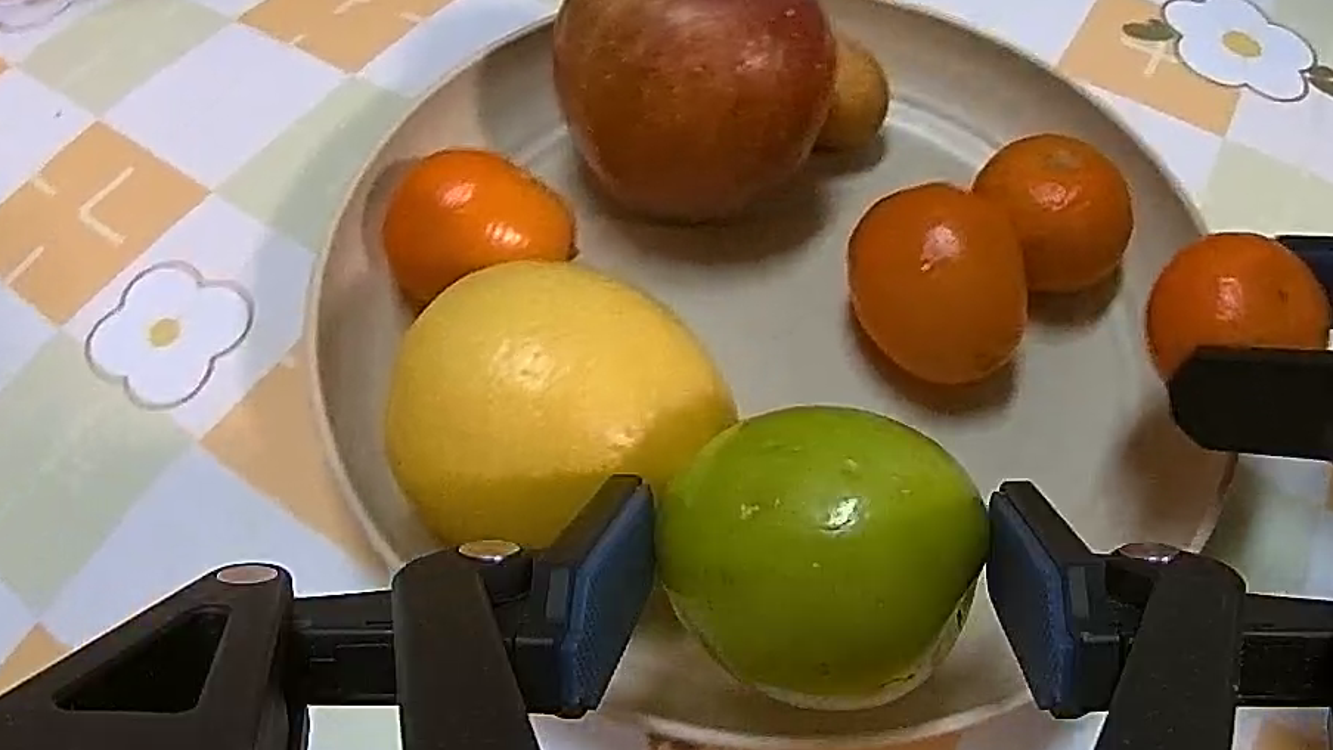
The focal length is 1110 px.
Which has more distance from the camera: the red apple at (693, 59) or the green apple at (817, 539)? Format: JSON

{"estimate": "red apple"}

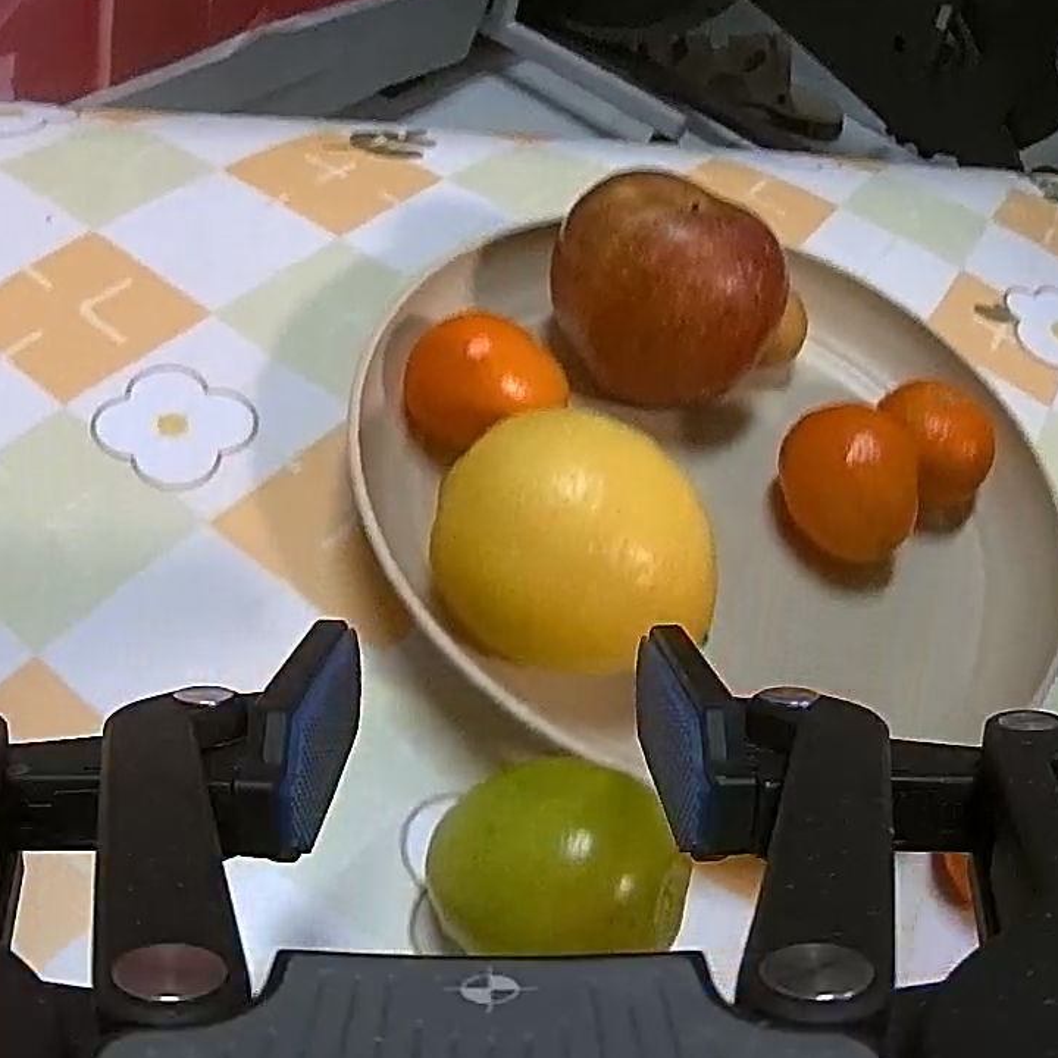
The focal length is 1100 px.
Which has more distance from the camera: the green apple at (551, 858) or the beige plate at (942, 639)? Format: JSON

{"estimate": "beige plate"}

